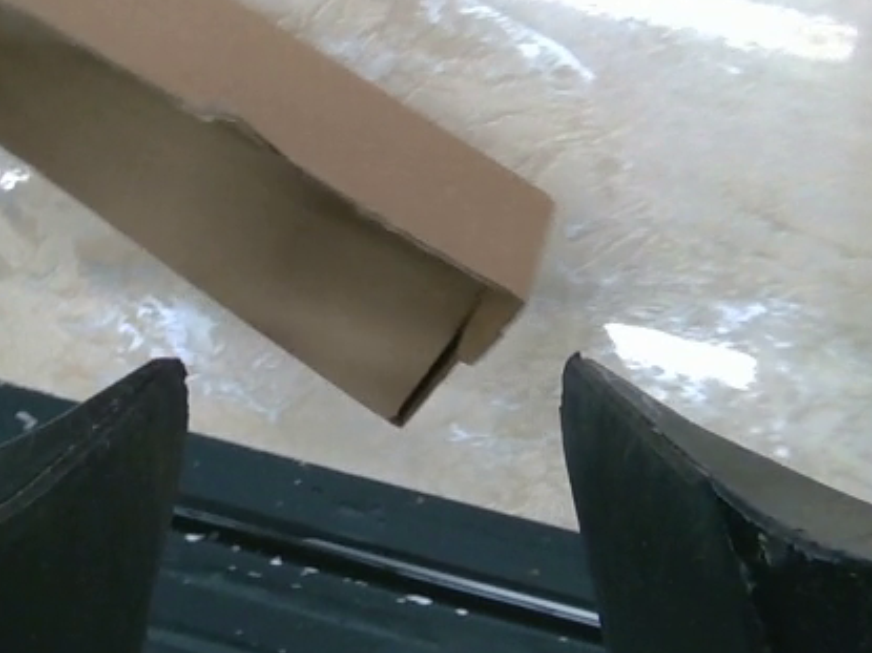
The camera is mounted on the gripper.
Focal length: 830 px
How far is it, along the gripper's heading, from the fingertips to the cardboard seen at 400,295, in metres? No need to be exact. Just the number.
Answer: 0.05
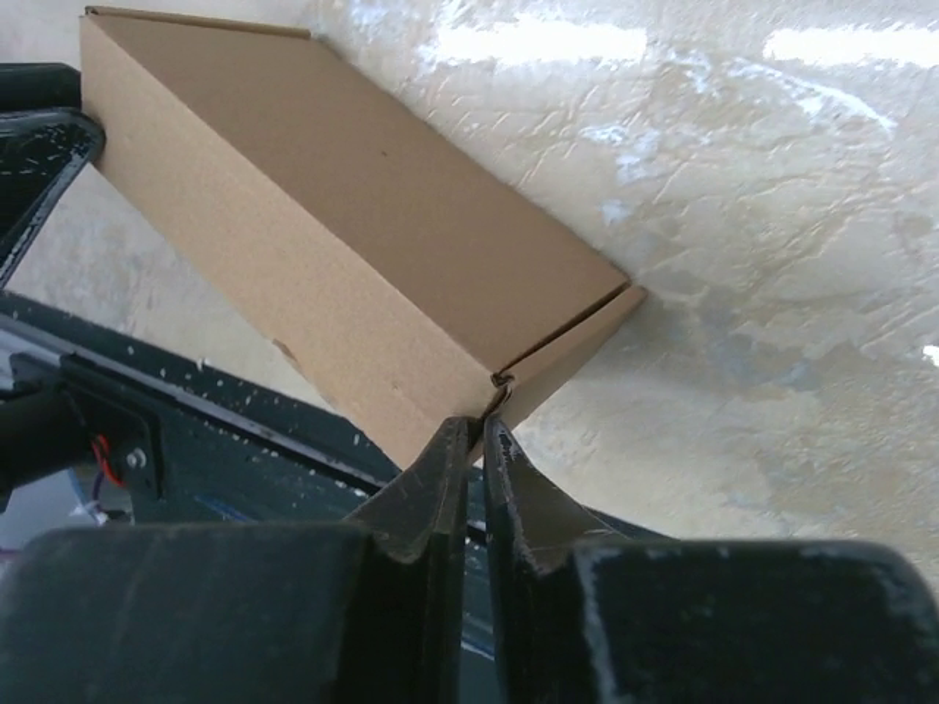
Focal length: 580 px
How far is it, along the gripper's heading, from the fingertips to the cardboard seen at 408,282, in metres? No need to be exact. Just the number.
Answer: 0.03
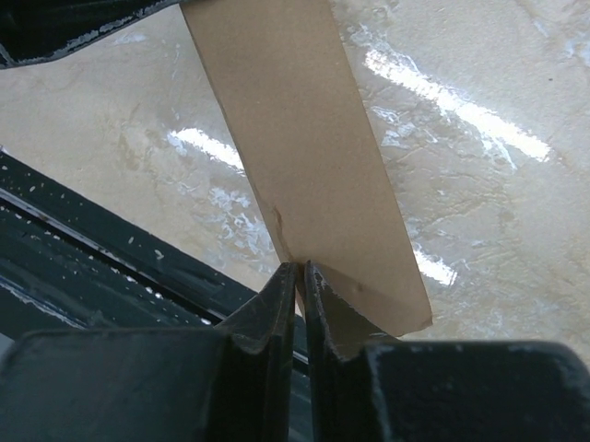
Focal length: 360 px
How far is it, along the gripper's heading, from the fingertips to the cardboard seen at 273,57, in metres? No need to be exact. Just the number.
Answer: 0.07
